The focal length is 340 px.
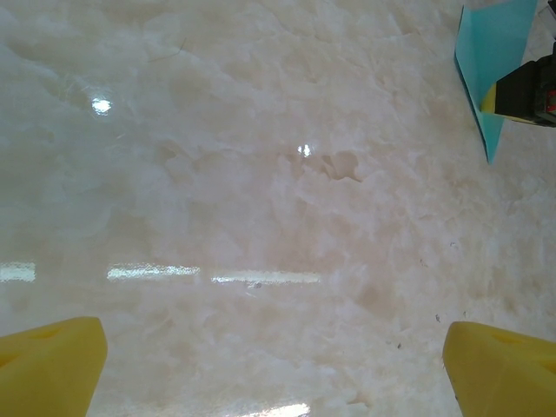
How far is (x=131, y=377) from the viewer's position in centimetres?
19.9

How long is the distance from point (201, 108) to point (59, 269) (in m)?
0.14

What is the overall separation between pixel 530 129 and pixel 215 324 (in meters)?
0.52

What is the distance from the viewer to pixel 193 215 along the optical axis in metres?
0.23

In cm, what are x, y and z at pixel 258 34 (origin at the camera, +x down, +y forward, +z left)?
(-14.3, 27.5, 1.1)

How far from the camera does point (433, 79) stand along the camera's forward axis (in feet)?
1.25

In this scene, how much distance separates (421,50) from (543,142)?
0.27 m

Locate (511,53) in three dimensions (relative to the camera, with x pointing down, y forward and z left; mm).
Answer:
(-194, 414, -293)

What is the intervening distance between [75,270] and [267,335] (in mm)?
132

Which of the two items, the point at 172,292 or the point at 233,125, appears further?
the point at 233,125

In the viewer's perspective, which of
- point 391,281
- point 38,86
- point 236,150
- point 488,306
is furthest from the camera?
point 488,306

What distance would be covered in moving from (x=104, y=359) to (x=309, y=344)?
0.19 metres

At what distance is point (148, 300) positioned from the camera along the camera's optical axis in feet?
0.69

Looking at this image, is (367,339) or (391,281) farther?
(391,281)

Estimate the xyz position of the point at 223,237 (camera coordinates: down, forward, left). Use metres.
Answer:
(0.018, 0.238, 0.034)

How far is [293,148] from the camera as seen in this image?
0.28 m

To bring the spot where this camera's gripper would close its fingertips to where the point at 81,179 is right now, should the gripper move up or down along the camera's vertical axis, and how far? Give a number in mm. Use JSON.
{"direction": "up", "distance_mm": 53}

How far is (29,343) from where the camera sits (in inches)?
2.91

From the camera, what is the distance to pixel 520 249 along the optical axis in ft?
1.39

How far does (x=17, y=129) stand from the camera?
0.19 metres

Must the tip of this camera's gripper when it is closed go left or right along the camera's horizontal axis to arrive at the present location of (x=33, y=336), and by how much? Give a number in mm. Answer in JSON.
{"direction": "left", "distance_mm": 56}

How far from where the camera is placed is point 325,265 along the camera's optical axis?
10.85 inches

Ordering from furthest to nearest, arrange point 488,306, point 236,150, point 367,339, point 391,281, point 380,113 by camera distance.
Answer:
point 488,306 > point 380,113 > point 391,281 > point 367,339 > point 236,150

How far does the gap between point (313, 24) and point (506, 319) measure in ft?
1.25

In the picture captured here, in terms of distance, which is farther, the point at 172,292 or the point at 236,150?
the point at 236,150

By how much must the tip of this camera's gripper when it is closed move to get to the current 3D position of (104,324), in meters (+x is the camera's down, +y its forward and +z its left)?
(0.031, 0.102, 0.098)

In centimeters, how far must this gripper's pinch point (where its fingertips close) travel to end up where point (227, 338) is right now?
14.8
